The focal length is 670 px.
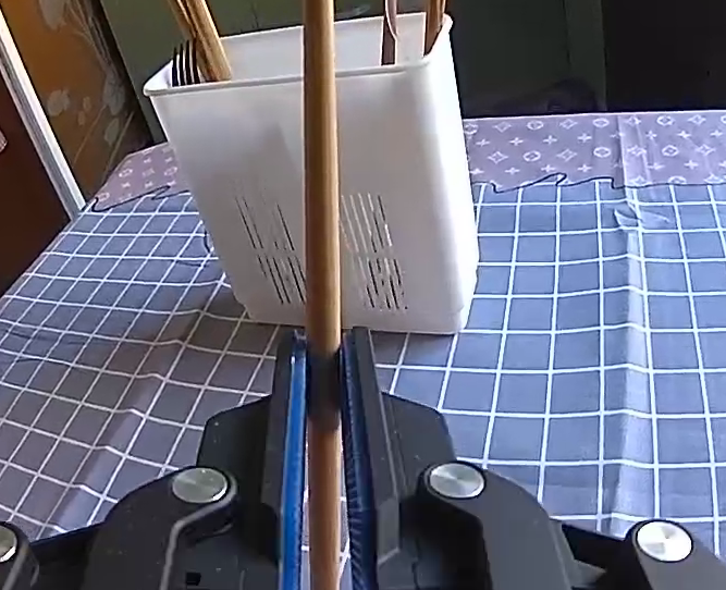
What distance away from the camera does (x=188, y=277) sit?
0.449 metres

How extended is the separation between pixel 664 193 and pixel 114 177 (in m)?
0.470

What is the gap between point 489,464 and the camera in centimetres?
29.4

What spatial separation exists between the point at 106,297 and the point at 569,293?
30.9cm

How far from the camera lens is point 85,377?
391 millimetres

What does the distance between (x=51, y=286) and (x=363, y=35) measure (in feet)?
1.036

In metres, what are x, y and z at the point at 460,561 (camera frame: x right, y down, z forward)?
(0.012, 0.033, 0.077)

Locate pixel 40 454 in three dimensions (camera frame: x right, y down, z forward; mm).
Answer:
(-181, 97, 347)

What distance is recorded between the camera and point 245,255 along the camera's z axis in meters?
0.357

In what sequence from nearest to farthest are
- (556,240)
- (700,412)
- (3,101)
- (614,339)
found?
(700,412) < (614,339) < (556,240) < (3,101)

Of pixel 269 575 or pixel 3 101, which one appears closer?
pixel 269 575

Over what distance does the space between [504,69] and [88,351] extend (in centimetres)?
174.0

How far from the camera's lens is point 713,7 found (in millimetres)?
985

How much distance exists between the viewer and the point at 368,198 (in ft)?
0.997

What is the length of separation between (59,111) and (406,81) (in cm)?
132.8

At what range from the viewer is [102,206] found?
553 millimetres

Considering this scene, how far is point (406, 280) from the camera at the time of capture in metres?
0.335

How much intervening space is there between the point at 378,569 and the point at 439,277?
0.846ft

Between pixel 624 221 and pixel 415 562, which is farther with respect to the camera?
pixel 624 221

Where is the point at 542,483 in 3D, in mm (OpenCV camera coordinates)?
(79, 84, 280)

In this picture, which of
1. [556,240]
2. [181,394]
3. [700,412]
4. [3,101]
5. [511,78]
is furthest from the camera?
[511,78]

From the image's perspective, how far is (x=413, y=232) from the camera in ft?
1.021

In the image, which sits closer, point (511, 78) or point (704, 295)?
point (704, 295)
